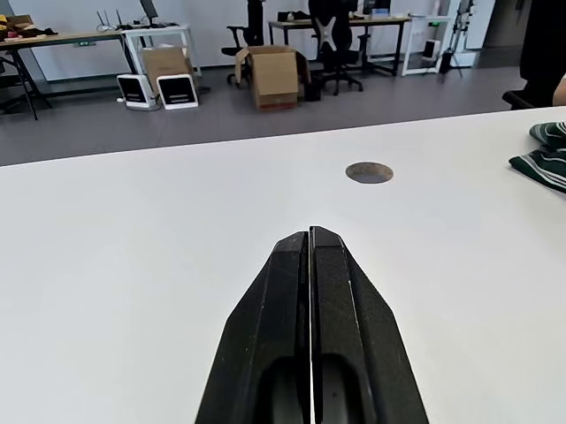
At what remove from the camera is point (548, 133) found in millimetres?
356

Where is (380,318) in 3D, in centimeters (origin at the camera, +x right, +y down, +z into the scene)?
(2.0, 2.0, 5.9)

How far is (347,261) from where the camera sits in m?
0.072

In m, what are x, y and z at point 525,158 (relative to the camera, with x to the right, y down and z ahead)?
(0.286, -0.083, 0.326)

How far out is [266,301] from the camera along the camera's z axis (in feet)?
0.205

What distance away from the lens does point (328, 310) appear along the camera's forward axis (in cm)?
6.0

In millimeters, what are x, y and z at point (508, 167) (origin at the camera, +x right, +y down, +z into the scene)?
(274, -75, 339)

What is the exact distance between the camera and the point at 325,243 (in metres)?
0.078

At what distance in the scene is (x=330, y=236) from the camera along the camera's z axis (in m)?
0.083

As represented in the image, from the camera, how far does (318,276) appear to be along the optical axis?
67mm

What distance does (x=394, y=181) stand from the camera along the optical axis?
318 mm

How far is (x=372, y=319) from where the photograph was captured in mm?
59
